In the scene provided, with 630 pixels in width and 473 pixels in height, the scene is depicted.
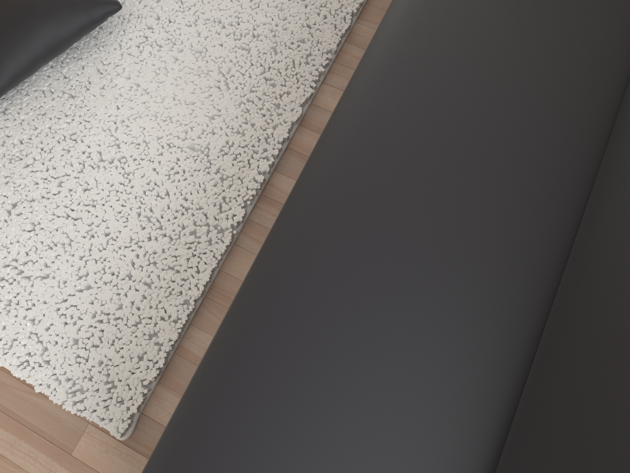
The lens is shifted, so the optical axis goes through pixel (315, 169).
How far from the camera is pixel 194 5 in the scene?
1887 mm

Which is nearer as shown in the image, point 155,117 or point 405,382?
point 405,382

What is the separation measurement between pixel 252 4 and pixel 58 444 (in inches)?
57.1

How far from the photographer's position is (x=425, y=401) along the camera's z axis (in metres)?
0.99

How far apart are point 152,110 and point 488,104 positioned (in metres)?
1.07

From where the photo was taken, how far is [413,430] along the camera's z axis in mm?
977

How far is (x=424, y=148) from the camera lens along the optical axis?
117 centimetres

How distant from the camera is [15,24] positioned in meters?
1.69

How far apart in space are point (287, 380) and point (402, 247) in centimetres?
34

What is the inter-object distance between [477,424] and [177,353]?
86cm

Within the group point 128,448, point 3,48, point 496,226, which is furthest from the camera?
point 3,48

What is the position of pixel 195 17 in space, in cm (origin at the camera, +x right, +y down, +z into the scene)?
(-41, -52, 186)

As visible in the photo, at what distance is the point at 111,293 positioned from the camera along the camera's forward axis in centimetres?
154

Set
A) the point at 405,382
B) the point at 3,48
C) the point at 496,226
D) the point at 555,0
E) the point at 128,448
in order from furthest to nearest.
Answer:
the point at 3,48 → the point at 128,448 → the point at 555,0 → the point at 496,226 → the point at 405,382

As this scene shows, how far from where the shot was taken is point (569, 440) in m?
0.84

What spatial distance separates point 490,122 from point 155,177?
1002 mm

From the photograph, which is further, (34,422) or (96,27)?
(96,27)

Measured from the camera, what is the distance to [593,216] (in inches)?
41.3

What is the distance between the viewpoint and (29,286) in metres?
1.57

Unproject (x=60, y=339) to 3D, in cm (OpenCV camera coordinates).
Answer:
(-71, 47, 150)

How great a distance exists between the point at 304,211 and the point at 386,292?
23 cm

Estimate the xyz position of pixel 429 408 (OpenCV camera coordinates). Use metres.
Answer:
(0.21, 0.43, 0.99)

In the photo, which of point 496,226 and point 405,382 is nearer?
point 405,382
